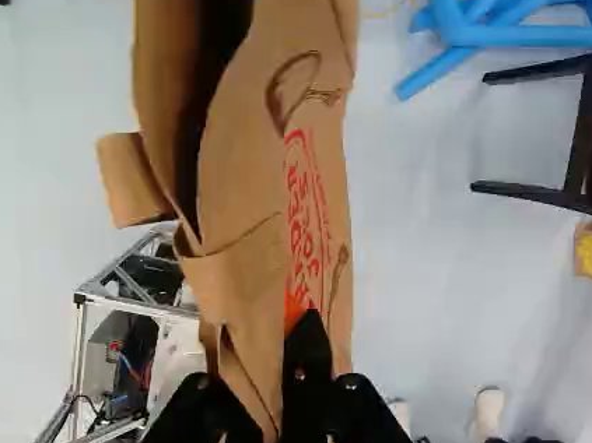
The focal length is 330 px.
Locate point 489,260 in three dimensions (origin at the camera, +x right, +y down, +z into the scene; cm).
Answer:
(74.6, 15.5, 133.9)

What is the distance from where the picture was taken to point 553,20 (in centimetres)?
114.2

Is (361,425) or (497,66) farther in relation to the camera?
(497,66)

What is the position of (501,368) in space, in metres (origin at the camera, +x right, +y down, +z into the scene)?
(0.892, 0.642, 1.470)

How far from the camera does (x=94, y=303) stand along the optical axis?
0.621 metres

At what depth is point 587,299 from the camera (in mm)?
1427

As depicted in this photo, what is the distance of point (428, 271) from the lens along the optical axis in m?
1.326

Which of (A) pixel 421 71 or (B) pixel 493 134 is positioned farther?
(B) pixel 493 134

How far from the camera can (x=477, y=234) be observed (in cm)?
130.6

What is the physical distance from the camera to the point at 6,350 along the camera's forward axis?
123.7cm

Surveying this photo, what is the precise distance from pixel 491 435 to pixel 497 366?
294mm

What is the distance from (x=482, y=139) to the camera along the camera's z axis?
1.220 meters

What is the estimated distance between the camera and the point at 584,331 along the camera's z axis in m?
1.465

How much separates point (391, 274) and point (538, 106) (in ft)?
2.495

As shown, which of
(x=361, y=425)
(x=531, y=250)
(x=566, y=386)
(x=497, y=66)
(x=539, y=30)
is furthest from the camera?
(x=566, y=386)

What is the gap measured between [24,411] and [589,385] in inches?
99.20

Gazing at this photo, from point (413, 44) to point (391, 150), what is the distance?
1.088ft

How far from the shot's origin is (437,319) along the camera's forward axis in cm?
138.0

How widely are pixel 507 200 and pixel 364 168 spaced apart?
1.813 ft

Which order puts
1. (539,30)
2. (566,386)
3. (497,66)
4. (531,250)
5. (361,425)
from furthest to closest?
1. (566,386)
2. (531,250)
3. (497,66)
4. (539,30)
5. (361,425)

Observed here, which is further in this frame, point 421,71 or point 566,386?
point 566,386

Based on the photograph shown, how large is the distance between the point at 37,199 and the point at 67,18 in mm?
589

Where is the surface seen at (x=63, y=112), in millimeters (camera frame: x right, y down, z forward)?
(-756, -355, 1060)
